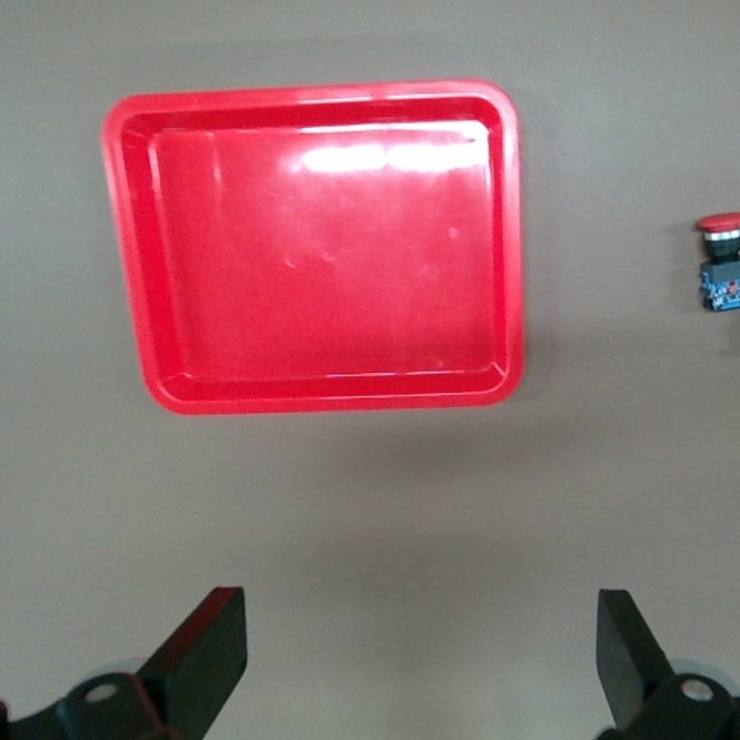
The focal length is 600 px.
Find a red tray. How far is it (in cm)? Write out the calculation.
Pixel: (312, 97)
Opposite edges: (121, 255), (522, 241)
Apparent span = sqrt((522 - 121)**2 + (255 - 241)**2) = 401 px
Actual span ~ 33.4 cm
Distance from the camera = focal length * actual span / apparent span = 600 * 33.4 / 401 = 50.0 cm
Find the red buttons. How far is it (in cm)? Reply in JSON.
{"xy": [726, 262], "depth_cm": 49.2}
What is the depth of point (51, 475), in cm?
57.2
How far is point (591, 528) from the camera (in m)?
0.579
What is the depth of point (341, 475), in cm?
56.9
